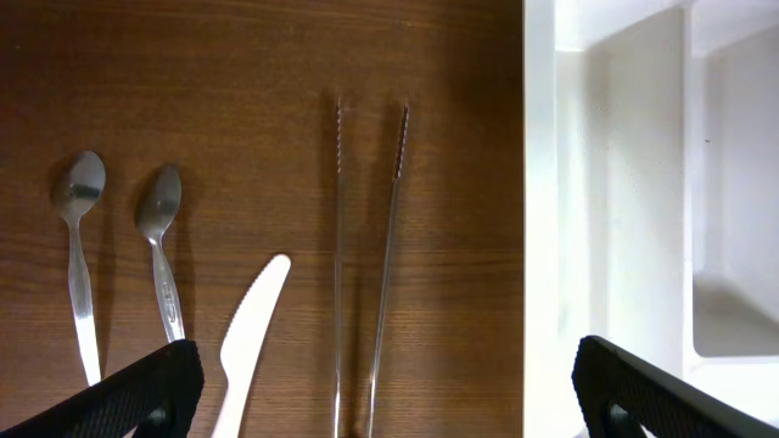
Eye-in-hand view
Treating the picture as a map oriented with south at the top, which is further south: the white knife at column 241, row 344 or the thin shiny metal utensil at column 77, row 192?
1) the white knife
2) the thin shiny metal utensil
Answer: 2
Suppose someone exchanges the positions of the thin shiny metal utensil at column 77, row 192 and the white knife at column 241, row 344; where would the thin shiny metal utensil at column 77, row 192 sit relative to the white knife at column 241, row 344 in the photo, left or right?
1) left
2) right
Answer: 2
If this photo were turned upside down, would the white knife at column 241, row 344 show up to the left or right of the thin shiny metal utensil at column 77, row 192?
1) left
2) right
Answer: 1
